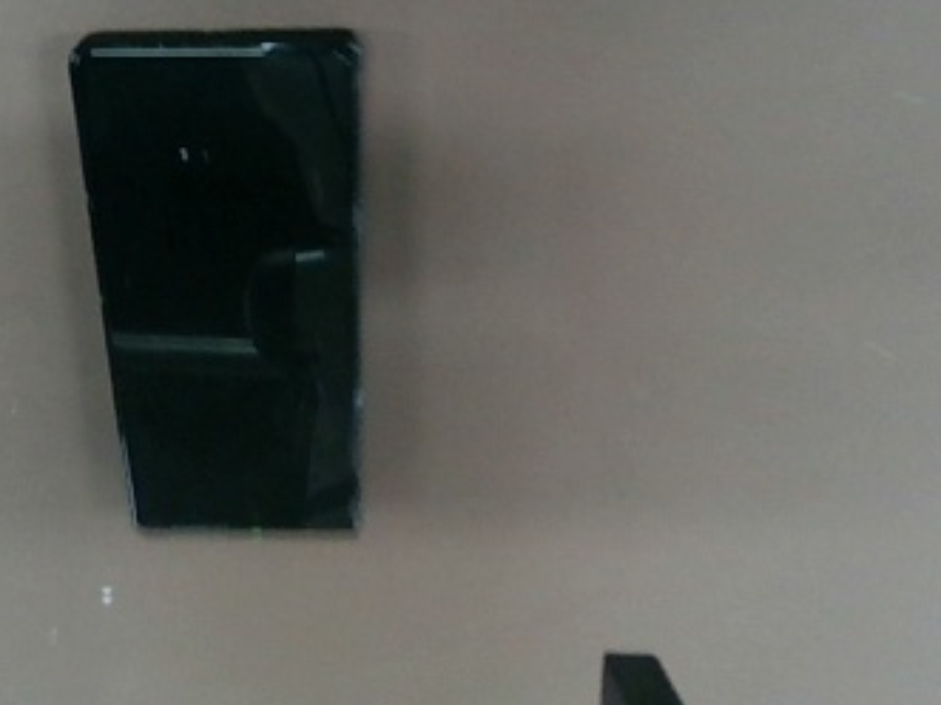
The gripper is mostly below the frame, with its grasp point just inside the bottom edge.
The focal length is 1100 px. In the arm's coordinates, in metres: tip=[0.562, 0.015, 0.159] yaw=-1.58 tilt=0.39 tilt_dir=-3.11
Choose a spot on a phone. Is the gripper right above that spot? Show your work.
Phone: pixel (220, 282)
Where the gripper would land: (302, 235)
Error right in the picture ≈ -0.023 m
Error up in the picture ≈ -0.015 m
Picture right, in the arm's axes = (cos(yaw), sin(yaw)) = (cos(-1.58), sin(-1.58)) = (-0.009, -1.000)
Picture up, in the arm's axes = (-sin(yaw), cos(yaw)) = (1.000, -0.009)
Move = error right × picture right + error up × picture up = -0.023 × (-0.009, -1.000) + (-0.015) × (1.000, -0.009) = (-0.015, 0.023) m
Goal = tip + move = (0.562, 0.015) + (-0.015, 0.023) = (0.547, 0.038) m
Length of the move = √((-0.015)² + 0.023²) = 0.027 m
Lined up (within 0.02 m)? 0.027 ≥ 0.02, so no
